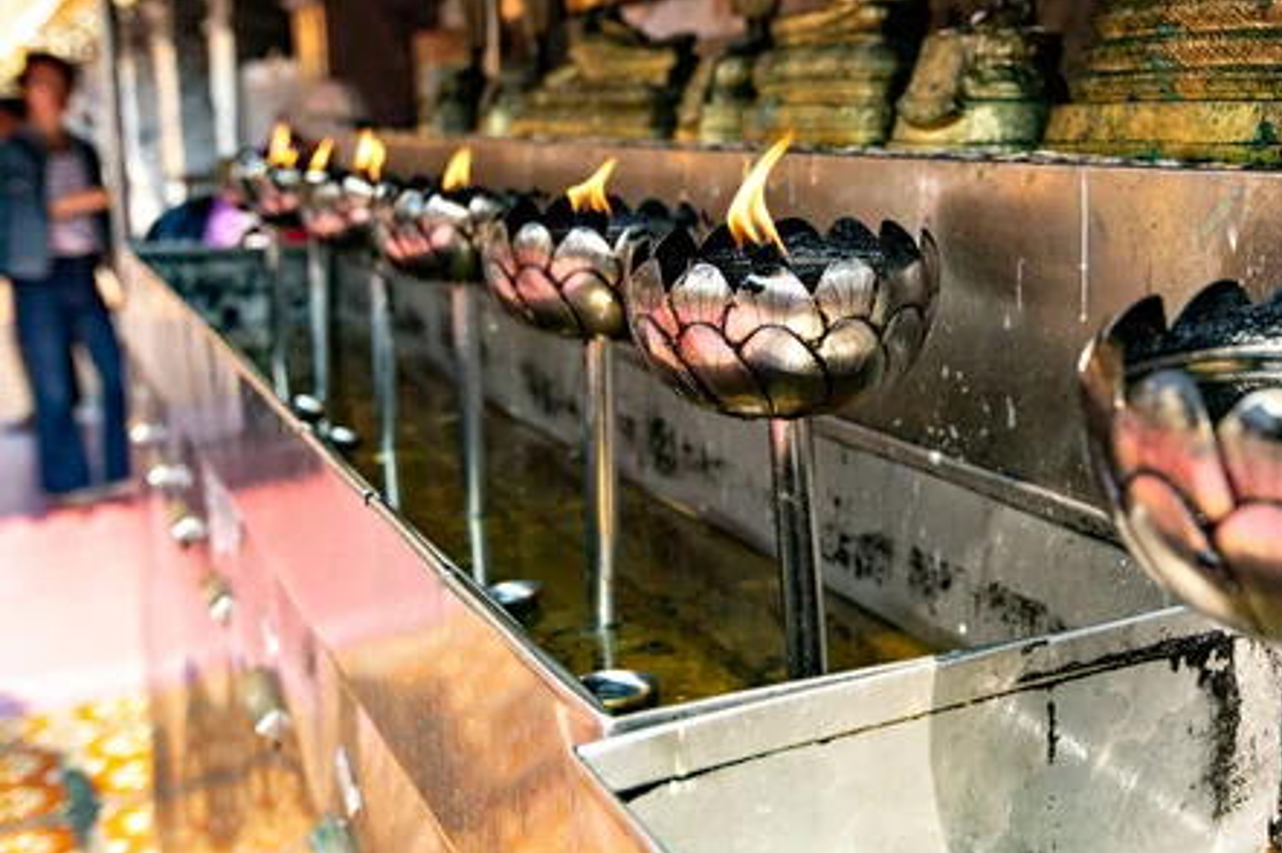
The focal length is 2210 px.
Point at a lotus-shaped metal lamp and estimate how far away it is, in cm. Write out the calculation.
Pixel: (587, 308)
Edge pixels: (569, 192), (616, 703)
Apparent size = √((616 - 569)² + (703 - 192)²) = 513 px
Real size ≈ 37.6 cm
Distance from the camera = focal length · real size / apparent size = 2210 · 37.6 / 513 = 162.0 cm
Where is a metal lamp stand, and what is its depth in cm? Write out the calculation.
Pixel: (607, 538)
Edge pixels: (596, 340), (616, 712)
Apparent size = √((616 - 596)² + (712 - 340)²) = 373 px
Real size ≈ 29.2 cm
Distance from the camera = focal length · real size / apparent size = 2210 · 29.2 / 373 = 173.0 cm
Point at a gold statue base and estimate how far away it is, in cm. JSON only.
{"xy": [1239, 59], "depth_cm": 169.2}
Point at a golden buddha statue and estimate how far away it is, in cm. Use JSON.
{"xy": [865, 4], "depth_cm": 235.6}
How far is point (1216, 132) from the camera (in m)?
1.685
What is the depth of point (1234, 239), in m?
1.533
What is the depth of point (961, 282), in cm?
179.6
